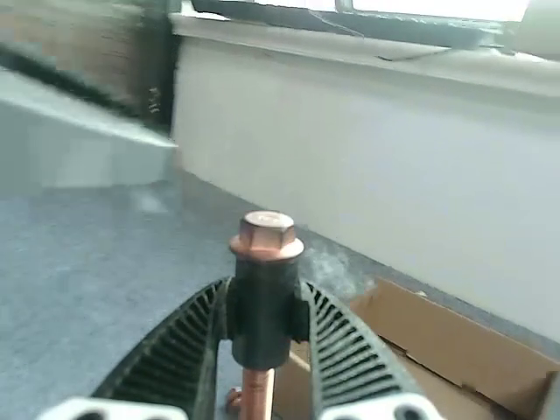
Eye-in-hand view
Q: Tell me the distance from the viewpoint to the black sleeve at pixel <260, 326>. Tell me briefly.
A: It's 4.5 inches away.
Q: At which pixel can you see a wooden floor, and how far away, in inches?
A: I'd need a view that shows the wooden floor, and this one doesn't.
